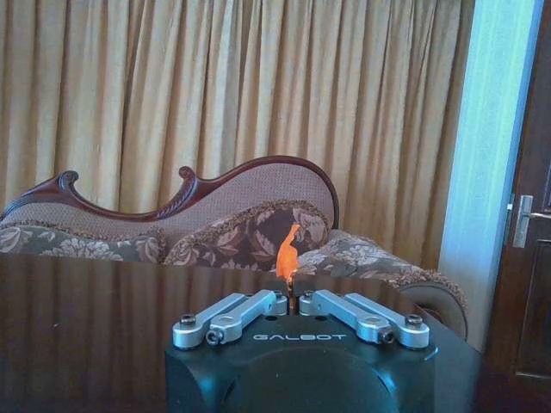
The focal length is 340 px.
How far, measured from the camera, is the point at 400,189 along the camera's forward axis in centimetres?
239.8

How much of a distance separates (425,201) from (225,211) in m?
1.568

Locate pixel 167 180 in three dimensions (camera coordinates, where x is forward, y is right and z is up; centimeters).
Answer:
(221.7, -68.5, 18.6)

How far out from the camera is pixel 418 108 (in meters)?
2.404

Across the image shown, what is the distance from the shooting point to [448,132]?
2413 millimetres

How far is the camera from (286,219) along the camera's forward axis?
1.492 meters

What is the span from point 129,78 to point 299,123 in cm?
112.2

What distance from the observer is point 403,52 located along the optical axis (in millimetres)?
2325

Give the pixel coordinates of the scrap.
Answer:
[286, 255]

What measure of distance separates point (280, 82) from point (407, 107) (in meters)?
0.913

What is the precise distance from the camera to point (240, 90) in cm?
222.3

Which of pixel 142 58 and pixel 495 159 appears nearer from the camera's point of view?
pixel 495 159

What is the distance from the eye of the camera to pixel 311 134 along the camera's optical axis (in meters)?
2.318

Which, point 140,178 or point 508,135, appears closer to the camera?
point 508,135

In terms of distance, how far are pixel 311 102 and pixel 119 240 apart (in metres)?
1.517

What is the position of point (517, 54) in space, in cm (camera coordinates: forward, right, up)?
(158.5, 116.9, 73.1)

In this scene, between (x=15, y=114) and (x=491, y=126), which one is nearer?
(x=491, y=126)

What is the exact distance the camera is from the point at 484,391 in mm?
295
